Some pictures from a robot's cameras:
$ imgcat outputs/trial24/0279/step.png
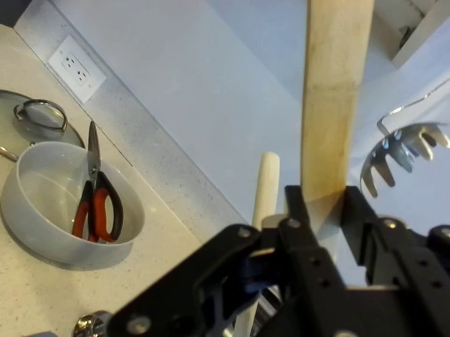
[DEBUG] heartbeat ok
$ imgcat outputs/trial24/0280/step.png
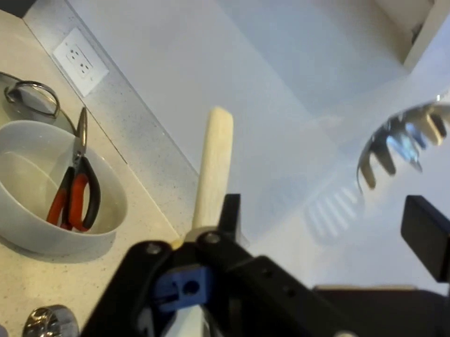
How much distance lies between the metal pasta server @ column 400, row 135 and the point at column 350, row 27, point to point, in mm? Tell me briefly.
Approximately 398 mm.
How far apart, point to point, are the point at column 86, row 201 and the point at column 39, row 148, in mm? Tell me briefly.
It's about 110 mm.
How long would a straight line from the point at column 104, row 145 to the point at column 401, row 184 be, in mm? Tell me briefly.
I get 541 mm.
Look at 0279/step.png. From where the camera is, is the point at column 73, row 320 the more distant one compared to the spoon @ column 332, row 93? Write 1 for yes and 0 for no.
1
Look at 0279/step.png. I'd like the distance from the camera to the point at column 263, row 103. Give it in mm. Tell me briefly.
Roughly 643 mm from the viewpoint.
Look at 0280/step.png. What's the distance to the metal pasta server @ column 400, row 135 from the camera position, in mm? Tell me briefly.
Maybe 239 mm.
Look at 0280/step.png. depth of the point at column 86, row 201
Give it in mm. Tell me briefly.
Roughly 440 mm from the viewpoint.
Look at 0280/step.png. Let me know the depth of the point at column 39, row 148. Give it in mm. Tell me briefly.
Estimated at 482 mm.
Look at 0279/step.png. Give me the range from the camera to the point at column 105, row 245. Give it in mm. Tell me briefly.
Maybe 416 mm.
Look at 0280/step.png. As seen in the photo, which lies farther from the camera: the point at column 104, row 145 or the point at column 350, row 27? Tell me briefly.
The point at column 104, row 145 is more distant.
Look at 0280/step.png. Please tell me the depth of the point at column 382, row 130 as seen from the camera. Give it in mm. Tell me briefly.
Maybe 248 mm.
